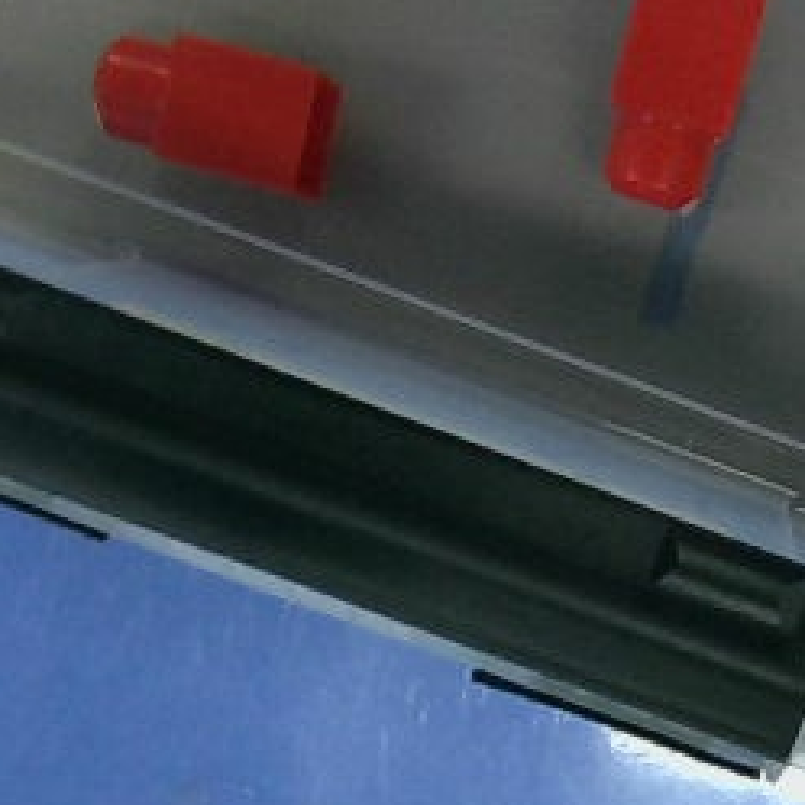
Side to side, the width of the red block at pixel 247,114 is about 0.030 m.
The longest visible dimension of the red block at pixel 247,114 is 0.060 m.
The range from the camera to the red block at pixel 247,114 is 0.370 m.
